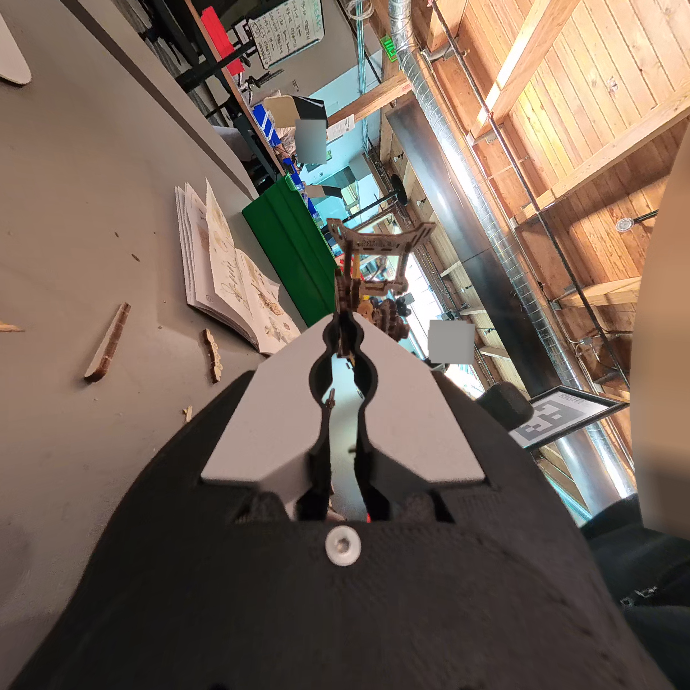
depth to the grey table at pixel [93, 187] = 17 centimetres
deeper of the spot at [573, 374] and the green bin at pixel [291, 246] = The spot at [573, 374]
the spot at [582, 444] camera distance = 412 centimetres
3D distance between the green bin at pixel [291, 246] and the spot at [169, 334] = 37 centimetres
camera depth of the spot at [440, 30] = 349 centimetres
